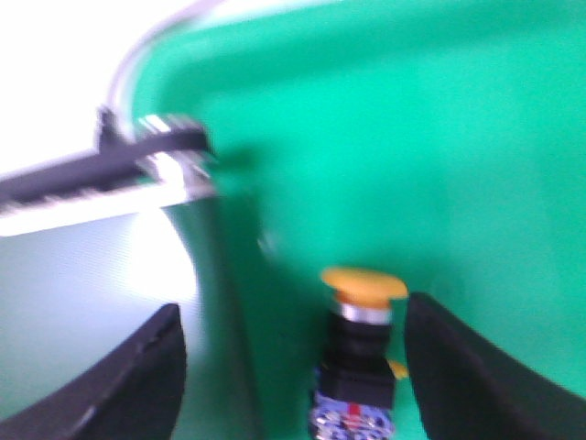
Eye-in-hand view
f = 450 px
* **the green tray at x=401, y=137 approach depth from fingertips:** 5.2 in
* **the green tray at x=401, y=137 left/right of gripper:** right
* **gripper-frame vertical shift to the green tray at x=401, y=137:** up: 0.9 in
